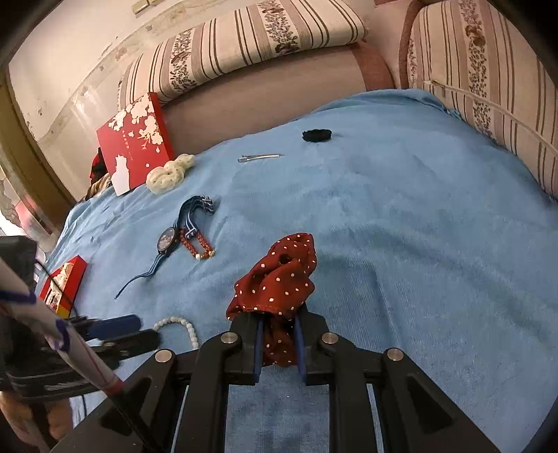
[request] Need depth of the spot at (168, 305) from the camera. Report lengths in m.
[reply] 0.202 m or so.
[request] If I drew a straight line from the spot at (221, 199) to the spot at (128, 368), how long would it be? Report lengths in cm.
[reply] I get 24.6 cm.
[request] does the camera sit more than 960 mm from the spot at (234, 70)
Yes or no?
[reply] No
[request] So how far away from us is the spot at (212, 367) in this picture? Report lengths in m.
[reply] I'd say 0.059 m.
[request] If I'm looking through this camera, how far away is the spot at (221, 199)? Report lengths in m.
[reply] 0.287 m or so.
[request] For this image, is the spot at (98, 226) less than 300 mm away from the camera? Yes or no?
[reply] No
